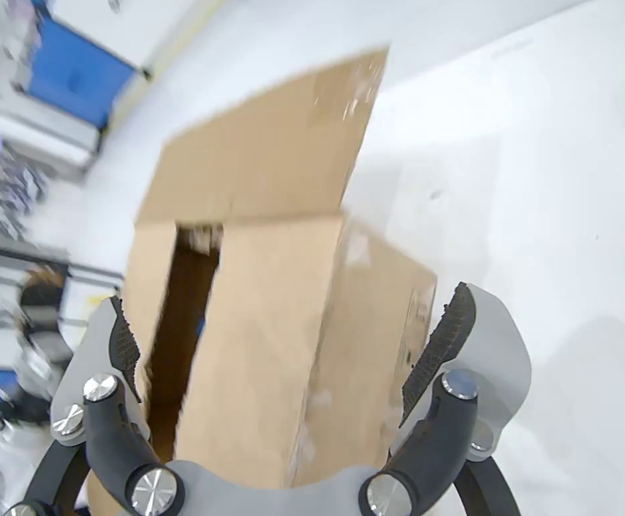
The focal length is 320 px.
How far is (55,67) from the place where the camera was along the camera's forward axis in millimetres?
3096

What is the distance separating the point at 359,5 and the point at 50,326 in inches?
65.82

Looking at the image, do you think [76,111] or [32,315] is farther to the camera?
[76,111]

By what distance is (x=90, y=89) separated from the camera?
3.406 m

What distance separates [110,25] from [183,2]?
0.771m

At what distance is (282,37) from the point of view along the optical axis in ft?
5.708

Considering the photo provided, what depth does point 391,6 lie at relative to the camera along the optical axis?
128.5 centimetres

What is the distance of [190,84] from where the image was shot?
246.1cm

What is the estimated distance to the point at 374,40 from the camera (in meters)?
1.301

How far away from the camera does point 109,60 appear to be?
307.0 centimetres

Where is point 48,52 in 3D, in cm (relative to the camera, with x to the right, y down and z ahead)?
(-264.8, -208.3, 291.4)

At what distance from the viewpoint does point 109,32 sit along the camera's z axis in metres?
2.781

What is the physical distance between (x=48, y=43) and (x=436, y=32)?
3.707 m

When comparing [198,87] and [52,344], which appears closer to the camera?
[52,344]

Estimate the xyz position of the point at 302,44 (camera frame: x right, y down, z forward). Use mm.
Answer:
(-60, -1059, 1606)

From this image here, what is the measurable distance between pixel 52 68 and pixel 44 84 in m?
0.330

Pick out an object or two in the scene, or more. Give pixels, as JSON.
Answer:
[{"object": "box", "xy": [267, 156]}]

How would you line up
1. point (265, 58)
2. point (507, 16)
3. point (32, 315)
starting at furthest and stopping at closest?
point (265, 58) → point (507, 16) → point (32, 315)
